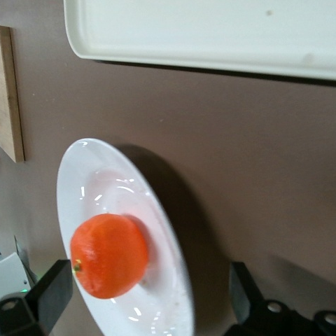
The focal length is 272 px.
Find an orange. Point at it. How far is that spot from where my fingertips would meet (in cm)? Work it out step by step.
Where the fingertips would meet: at (153, 267), depth ≈ 16.4 cm
Orange: at (110, 255), depth ≈ 21.7 cm
Forward = object depth - fingertip depth = 21.7 - 16.4 = 5.3 cm
Right of the fingertips ≈ -3.8 cm
Down from the fingertips ≈ 0.9 cm
Distance = sqrt(forward^2 + right^2 + down^2) = sqrt(5.3^2 + (-3.8)^2 + 0.9^2) = 6.6 cm
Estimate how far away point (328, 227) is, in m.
0.133
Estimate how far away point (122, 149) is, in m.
0.260
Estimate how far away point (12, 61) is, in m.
0.457
